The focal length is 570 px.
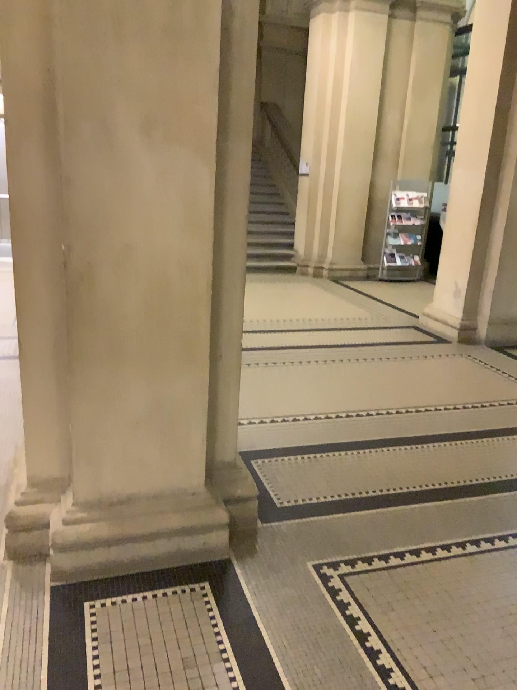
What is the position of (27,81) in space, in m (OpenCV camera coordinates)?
(-0.80, -0.89, 1.99)

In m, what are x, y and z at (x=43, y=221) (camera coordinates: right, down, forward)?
(-0.80, -0.43, 2.13)

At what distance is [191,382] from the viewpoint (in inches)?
89.6

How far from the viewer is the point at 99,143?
1.95 m

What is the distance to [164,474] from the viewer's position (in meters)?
2.37

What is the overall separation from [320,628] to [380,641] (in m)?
0.21

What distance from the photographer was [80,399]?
7.21 ft

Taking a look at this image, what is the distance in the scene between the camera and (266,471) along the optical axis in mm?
3199

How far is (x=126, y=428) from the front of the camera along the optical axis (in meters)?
2.28

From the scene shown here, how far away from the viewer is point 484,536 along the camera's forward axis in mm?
2695

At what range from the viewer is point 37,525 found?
238 centimetres

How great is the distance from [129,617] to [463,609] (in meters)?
1.28

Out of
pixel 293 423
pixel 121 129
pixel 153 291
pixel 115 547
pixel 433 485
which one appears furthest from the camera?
pixel 293 423

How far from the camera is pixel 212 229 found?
231cm

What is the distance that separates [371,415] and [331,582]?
72.4 inches

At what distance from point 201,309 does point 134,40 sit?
3.13 feet

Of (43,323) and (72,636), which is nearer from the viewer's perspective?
(72,636)

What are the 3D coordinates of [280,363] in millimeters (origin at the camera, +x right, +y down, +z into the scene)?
(197, 230, 4984)

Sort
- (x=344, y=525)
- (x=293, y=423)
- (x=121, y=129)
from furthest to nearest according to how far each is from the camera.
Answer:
(x=293, y=423) > (x=344, y=525) > (x=121, y=129)

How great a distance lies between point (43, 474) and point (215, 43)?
1830 millimetres

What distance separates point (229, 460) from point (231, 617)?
2.32 feet

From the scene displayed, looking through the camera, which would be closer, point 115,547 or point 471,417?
point 115,547

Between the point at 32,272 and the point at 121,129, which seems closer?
the point at 121,129
